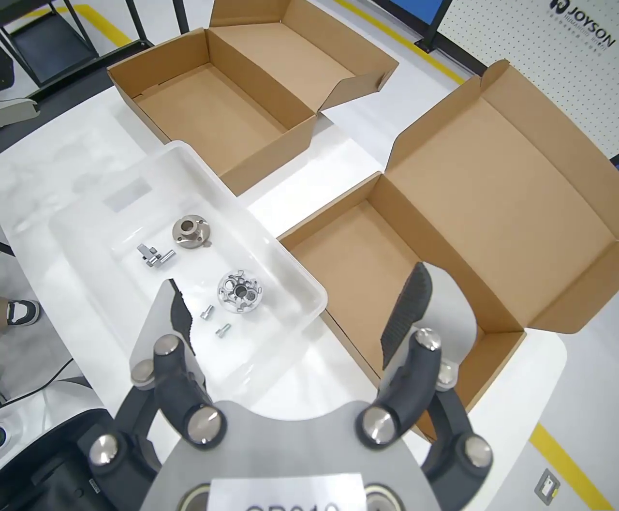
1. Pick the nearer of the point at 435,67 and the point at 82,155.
The point at 82,155
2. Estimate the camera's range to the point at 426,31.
~147.1 centimetres
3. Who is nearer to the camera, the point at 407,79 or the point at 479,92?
The point at 479,92
